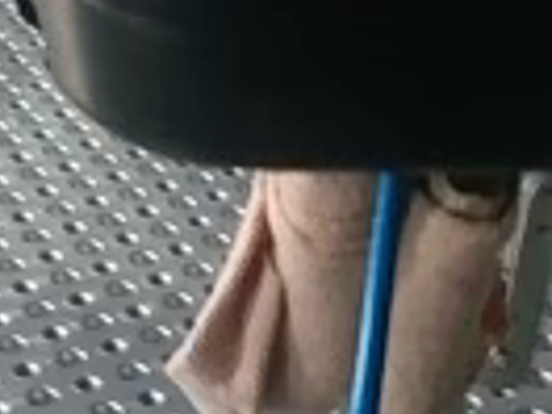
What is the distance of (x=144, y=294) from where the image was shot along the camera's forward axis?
425 millimetres

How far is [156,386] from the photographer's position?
1.254 feet

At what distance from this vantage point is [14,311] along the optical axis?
0.413m

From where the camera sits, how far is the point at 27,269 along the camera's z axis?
17.11 inches

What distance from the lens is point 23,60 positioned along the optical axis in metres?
0.580
